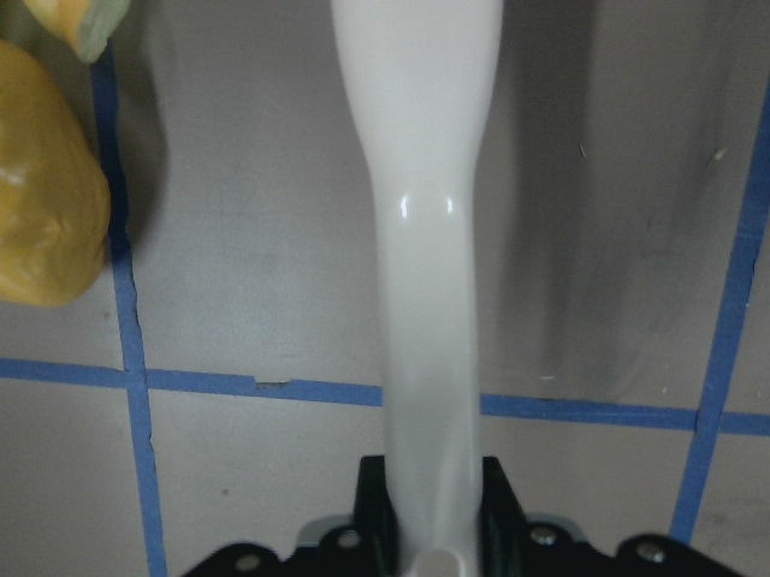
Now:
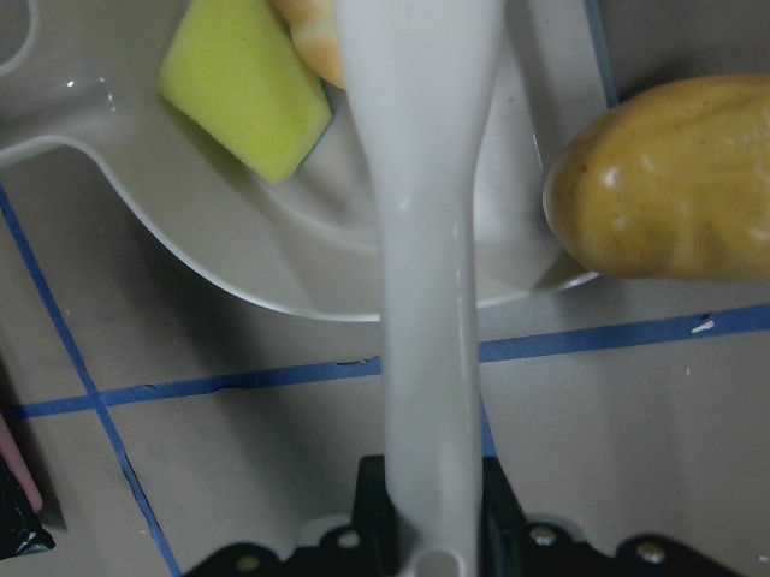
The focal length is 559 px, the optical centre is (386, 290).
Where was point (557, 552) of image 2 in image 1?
on the gripper
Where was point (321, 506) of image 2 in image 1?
out of view
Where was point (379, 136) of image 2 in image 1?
moved
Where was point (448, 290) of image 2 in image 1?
moved
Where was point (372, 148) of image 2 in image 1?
moved
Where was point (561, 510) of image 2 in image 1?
out of view
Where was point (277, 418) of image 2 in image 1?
out of view
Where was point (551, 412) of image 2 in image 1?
out of view
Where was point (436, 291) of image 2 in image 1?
moved
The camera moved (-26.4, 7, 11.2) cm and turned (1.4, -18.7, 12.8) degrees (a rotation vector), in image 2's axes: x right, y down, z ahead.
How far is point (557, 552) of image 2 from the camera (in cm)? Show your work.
Same point in image 1: it moves with the camera, so can't triangulate
Estimated depth ≈ 10.7 cm
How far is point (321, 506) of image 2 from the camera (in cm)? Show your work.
Same point in image 1: out of view, so can't triangulate
Estimated depth ≈ 31.4 cm
